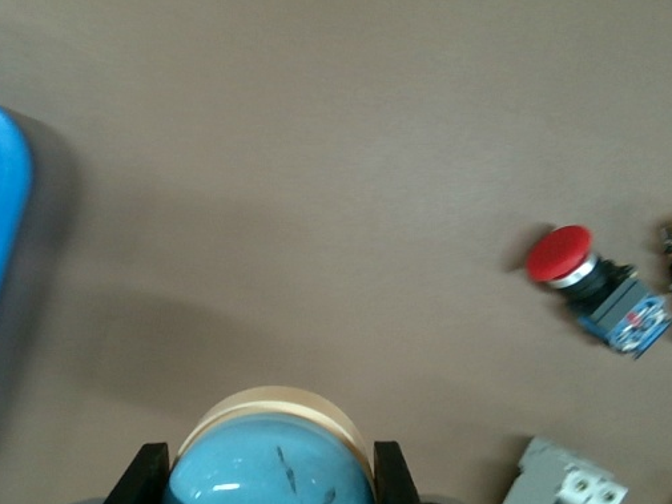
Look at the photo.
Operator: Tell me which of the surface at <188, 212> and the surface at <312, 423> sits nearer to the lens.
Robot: the surface at <312, 423>
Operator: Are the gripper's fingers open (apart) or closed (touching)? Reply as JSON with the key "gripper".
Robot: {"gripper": "open"}
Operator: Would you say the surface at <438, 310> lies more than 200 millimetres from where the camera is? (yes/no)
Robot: yes
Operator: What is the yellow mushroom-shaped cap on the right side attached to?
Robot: The cap is red, not yellow.
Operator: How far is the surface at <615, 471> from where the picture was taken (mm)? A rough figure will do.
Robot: ~333 millimetres
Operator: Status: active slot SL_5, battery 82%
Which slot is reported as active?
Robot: The active slot is SL_5.
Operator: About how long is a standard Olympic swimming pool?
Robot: An Olympic swimming pool is 50 metres long.
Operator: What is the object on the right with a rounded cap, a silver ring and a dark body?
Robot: It is a push button.
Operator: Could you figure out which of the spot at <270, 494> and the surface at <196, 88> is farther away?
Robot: the surface at <196, 88>
